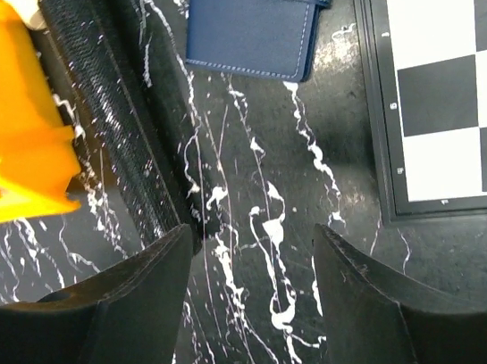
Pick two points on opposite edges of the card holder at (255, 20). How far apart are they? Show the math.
Real size ≈ 7.6 cm
Edge pixels: (188, 17), (316, 26)
Size in pixels = sqrt((316 - 188)^2 + (26 - 17)^2) = 128 px
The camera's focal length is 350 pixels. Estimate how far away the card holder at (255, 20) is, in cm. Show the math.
Distance = focal length * real size / size in pixels = 350 * 7.6 / 128 = 20.8 cm
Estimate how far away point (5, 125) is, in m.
0.223
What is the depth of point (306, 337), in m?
0.272
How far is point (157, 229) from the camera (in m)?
0.238
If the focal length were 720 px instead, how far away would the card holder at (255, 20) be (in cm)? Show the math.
Distance = focal length * real size / size in pixels = 720 * 7.6 / 128 = 42.8 cm
